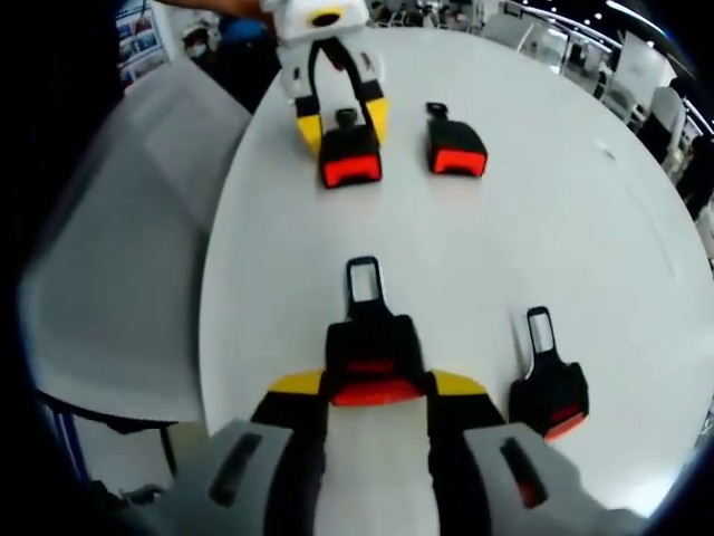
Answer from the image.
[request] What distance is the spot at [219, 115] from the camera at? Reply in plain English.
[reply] Looking through the camera, the spot at [219, 115] is about 24.8 cm away.
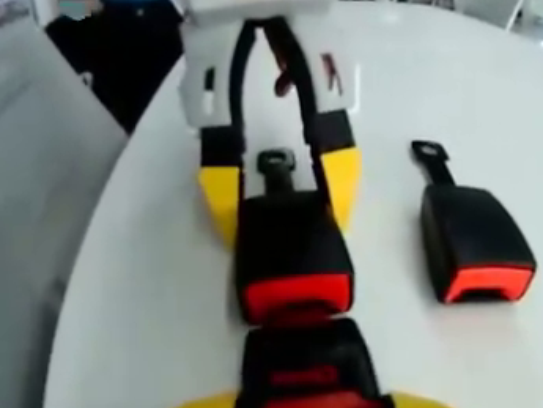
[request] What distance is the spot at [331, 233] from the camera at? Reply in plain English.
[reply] Looking through the camera, the spot at [331, 233] is about 15.6 cm away.
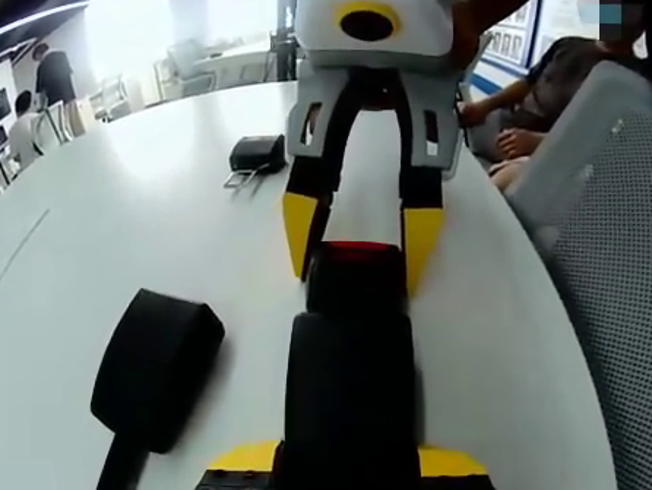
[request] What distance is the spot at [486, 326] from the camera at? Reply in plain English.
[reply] Looking through the camera, the spot at [486, 326] is about 15.5 cm away.
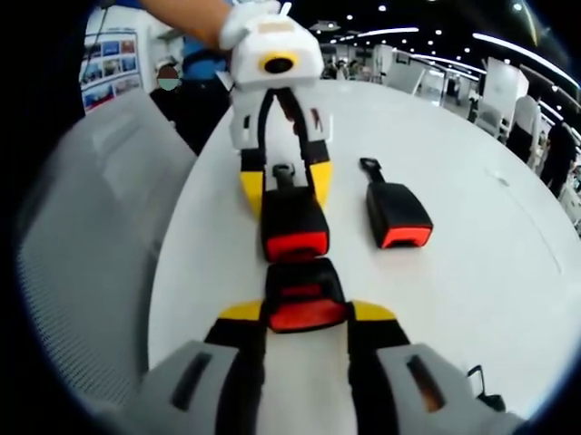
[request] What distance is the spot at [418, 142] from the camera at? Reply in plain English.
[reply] Looking through the camera, the spot at [418, 142] is about 32.9 cm away.
